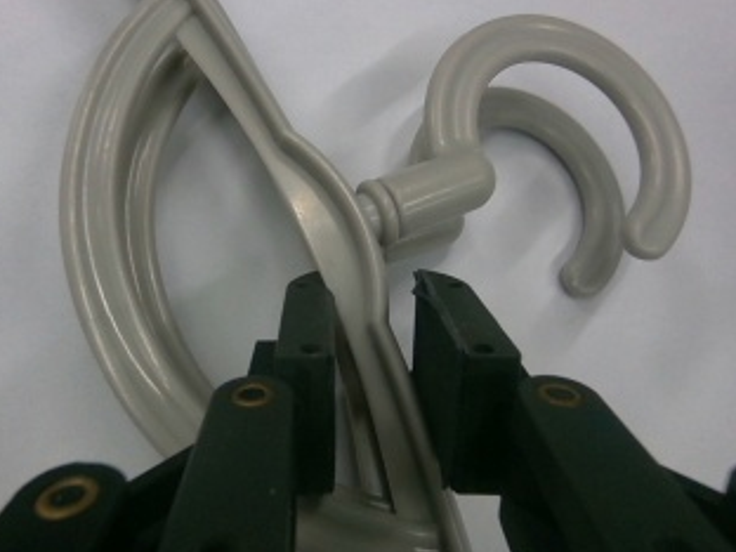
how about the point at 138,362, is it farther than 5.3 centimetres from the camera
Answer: yes
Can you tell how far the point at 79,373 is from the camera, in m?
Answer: From where the picture was taken, the point at 79,373 is about 0.102 metres away.
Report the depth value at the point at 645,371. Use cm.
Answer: The camera sees the point at 645,371 at a depth of 13.9 centimetres.
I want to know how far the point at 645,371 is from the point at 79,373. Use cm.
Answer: The straight-line distance between the point at 645,371 and the point at 79,373 is 13.8 centimetres.
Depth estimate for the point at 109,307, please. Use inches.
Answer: In camera coordinates, the point at 109,307 has a depth of 3.2 inches.
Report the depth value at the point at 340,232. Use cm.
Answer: The point at 340,232 appears at a camera distance of 9.0 centimetres.
